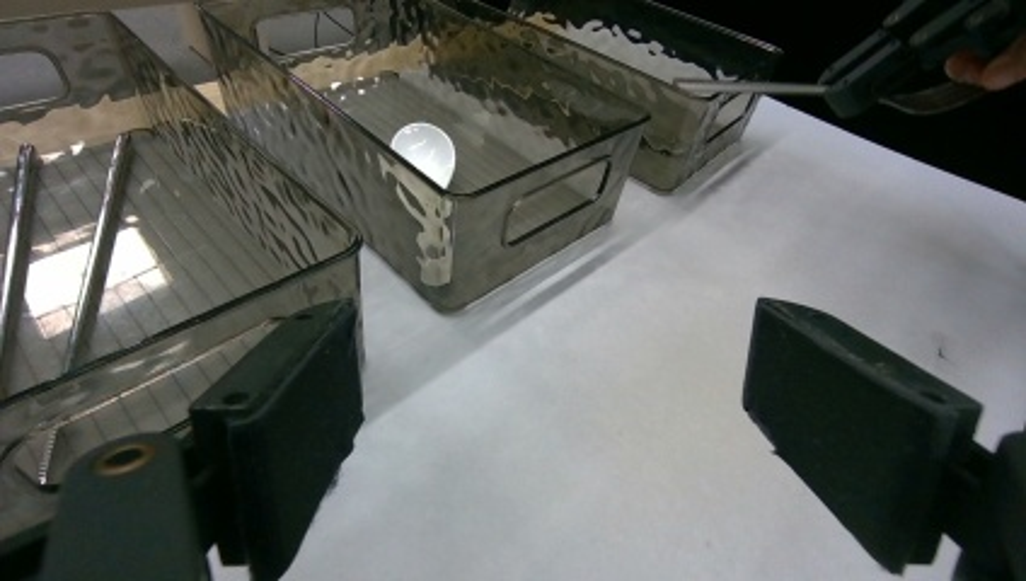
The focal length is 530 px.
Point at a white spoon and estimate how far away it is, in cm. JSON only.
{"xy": [422, 141], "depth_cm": 34.9}
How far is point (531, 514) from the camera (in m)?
0.209
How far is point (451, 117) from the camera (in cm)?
42.2
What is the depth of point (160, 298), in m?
0.254
